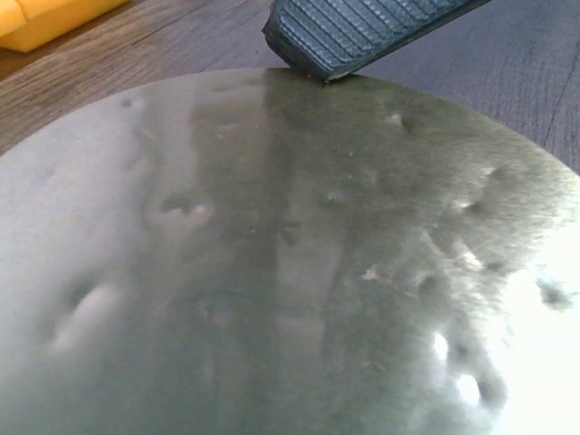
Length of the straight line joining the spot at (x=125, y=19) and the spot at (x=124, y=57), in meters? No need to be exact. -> Roughly 0.05 m in a straight line.
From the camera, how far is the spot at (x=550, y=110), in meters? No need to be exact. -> It's roughly 0.17 m from the lens.
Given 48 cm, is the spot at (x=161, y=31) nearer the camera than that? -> Yes.
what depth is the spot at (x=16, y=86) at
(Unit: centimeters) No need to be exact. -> 18 cm, roughly.
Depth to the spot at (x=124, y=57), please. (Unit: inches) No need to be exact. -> It's roughly 8 in from the lens.
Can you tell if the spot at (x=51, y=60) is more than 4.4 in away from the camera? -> Yes.
